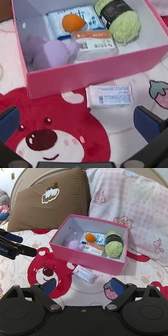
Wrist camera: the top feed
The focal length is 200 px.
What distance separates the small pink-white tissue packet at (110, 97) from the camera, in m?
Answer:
I'd say 0.367 m.
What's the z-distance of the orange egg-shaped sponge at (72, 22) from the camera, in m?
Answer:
Roughly 0.408 m.
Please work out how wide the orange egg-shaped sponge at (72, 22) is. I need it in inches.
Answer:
1.7 in
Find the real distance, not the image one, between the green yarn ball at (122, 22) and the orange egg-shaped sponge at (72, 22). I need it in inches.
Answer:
They're about 4.3 in apart.
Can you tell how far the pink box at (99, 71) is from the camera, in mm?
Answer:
Depth: 340 mm.
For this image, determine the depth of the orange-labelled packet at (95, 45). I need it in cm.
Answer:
Close to 40.6 cm.
